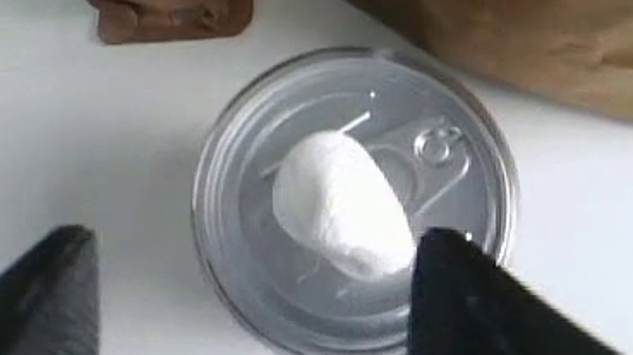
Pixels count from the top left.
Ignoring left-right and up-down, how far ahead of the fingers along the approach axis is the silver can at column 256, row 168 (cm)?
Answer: Counting only the direction the gripper points, the silver can at column 256, row 168 is ahead of the jaw tips by 8.4 cm.
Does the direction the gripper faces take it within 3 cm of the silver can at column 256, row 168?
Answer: yes
